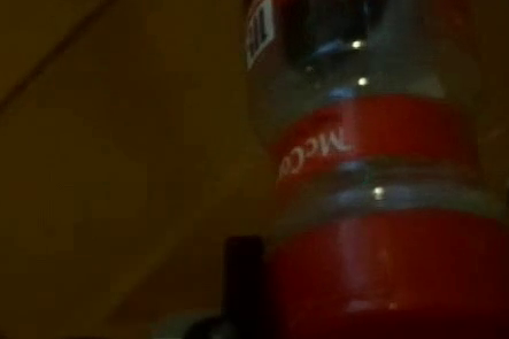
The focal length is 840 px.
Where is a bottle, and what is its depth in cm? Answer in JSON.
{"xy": [394, 266], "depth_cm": 14.6}
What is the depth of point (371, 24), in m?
0.176
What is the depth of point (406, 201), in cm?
15.1
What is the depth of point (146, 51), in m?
0.291
